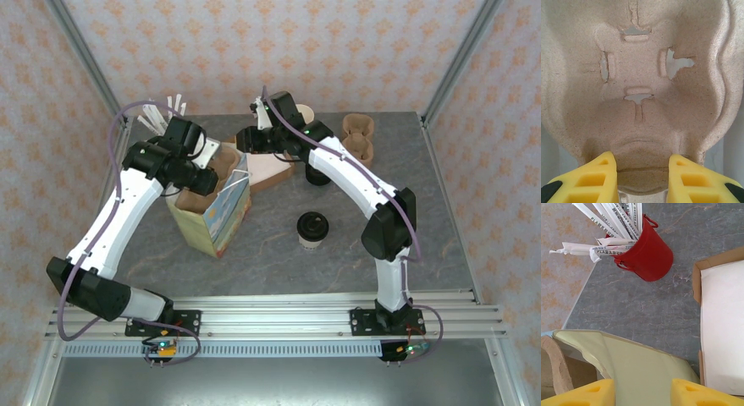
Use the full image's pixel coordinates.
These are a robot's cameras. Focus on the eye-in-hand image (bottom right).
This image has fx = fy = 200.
the red bucket @ (647, 254) along-axis offset from fingertips ... 30.6 centimetres
Image up/down needed from the tool axis for the red bucket @ (647, 254) ... up
fingertip-to-red bucket @ (647, 254) lateral offset ... right: 1.0 centimetres
